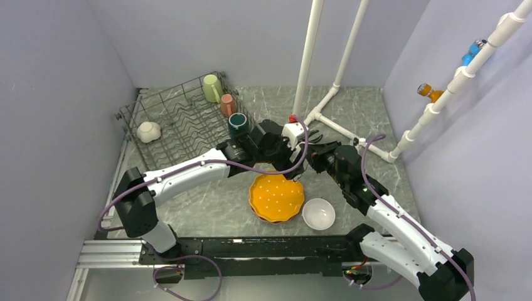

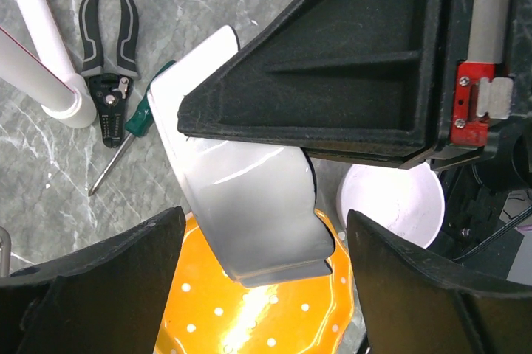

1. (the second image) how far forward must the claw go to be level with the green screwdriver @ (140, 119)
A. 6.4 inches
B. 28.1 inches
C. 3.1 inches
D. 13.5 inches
A
